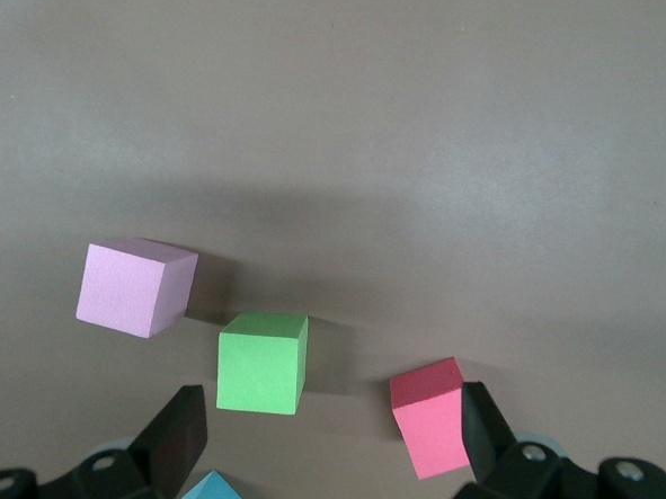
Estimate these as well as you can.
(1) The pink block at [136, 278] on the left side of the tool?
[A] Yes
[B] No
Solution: [A]
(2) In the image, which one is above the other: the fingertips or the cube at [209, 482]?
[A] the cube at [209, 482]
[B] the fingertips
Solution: [B]
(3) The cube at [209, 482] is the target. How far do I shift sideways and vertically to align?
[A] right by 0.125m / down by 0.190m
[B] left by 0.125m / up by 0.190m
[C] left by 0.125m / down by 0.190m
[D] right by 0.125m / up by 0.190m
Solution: [C]
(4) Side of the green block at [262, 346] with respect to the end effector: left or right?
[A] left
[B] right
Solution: [A]
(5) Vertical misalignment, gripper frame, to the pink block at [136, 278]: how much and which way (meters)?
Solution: Up by 0.005m.
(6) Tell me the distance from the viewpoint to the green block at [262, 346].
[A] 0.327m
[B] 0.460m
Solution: [A]
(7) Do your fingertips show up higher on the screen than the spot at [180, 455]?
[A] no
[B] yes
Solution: [B]
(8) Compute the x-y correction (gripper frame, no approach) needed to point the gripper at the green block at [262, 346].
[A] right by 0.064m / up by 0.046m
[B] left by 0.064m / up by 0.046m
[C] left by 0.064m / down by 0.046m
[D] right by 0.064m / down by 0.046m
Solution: [C]
